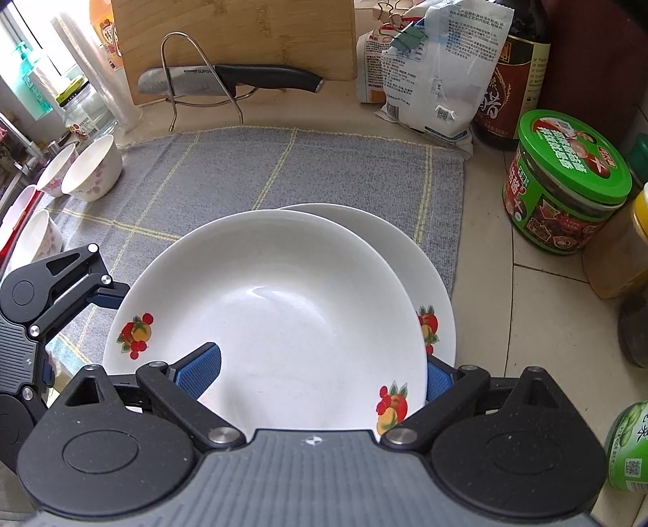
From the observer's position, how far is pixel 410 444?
0.175 feet

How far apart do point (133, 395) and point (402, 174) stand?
0.252 metres

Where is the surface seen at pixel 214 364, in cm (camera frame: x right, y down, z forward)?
(-4.4, 3.8, 12.3)

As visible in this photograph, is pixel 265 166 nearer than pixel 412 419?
No

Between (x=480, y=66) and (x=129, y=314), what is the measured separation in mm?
305

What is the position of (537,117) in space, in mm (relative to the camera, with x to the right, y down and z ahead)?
(173, -123, 160)

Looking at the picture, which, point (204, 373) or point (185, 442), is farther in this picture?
point (204, 373)

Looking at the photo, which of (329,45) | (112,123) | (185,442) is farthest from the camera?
(112,123)

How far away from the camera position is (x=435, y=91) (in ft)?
0.707

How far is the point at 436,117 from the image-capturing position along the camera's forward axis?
0.232 m

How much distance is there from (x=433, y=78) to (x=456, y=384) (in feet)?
0.826

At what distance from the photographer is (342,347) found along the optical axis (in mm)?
142

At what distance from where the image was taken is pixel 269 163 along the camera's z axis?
0.949 ft

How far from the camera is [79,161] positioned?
0.340m

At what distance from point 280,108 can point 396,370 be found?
13.52 inches

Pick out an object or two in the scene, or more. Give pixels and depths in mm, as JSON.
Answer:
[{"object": "top plate", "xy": [267, 316], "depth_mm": 157}]

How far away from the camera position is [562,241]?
0.554 ft

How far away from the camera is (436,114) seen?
0.230 m
